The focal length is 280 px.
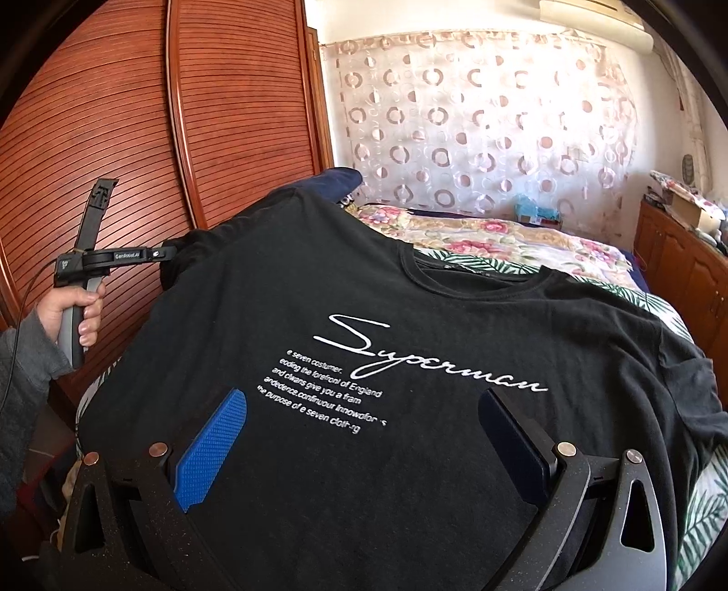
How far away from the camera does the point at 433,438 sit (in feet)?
0.58

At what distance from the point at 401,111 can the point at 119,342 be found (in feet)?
6.80

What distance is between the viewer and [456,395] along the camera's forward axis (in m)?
0.20

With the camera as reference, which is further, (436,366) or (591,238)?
(591,238)

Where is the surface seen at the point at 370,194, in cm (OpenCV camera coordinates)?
(7.8, -94.4, 212.6)

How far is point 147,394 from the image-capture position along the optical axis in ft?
0.75

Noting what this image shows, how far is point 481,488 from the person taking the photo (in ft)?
0.46

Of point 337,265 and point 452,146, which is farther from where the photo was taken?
point 452,146

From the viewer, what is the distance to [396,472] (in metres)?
0.16

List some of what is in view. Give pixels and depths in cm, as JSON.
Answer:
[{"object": "bed", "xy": [500, 237], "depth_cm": 108.9}, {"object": "black T-shirt", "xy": [410, 364], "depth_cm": 23.5}]

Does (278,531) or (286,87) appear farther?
(286,87)

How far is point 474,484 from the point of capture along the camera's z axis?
142mm

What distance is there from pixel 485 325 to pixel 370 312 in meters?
0.12

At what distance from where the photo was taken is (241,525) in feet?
0.44

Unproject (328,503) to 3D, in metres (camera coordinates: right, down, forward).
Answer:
(-0.019, 0.115, 0.147)

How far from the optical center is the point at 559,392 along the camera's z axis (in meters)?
0.18

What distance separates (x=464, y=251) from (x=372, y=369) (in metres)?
0.90

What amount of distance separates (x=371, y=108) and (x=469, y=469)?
87.99 inches
